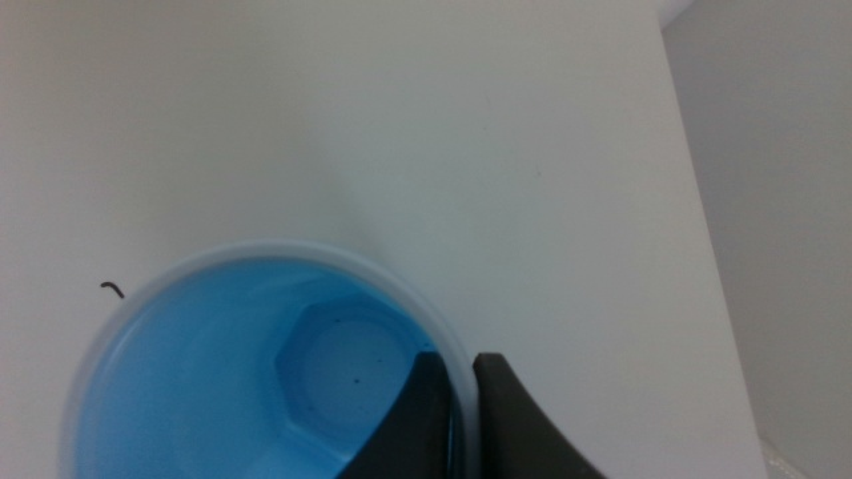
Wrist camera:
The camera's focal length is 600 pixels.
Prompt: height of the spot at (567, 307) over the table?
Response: ~0 mm

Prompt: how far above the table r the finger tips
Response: ~77 mm

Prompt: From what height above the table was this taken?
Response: ~196 mm

